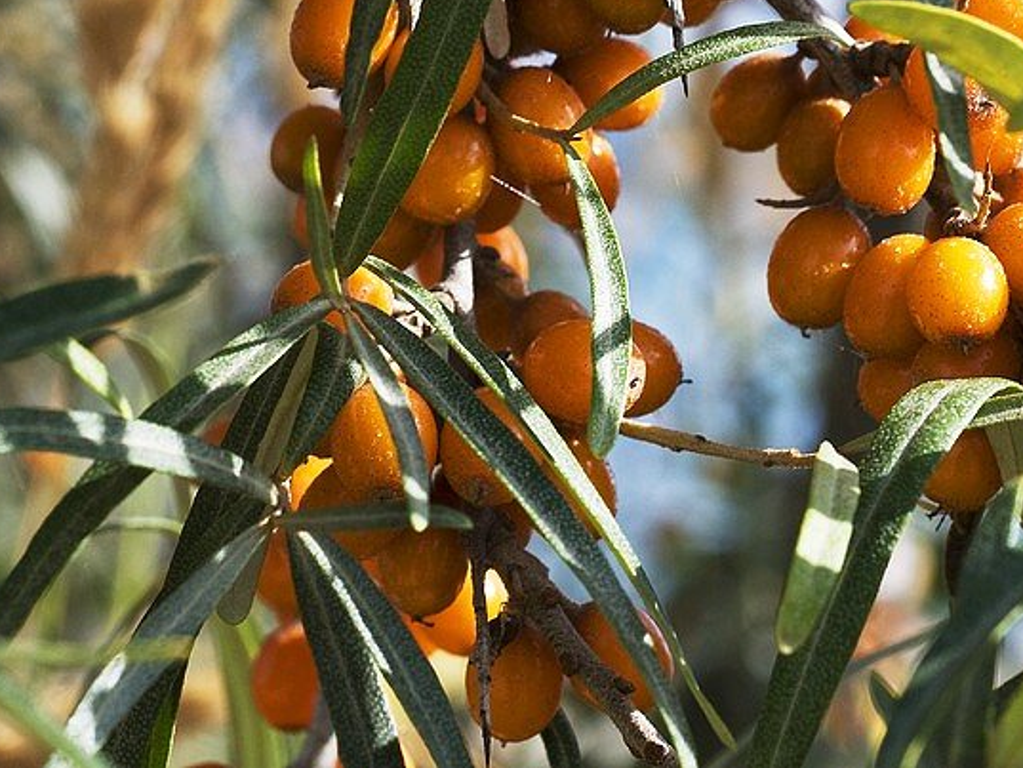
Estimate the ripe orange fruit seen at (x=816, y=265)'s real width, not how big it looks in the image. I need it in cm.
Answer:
0.7 cm or so.
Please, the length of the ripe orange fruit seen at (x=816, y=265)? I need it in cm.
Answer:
I'd guess 1.0 cm.
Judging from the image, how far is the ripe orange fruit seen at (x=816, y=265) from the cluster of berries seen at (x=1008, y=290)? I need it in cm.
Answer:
Around 1.8 cm, point to point.
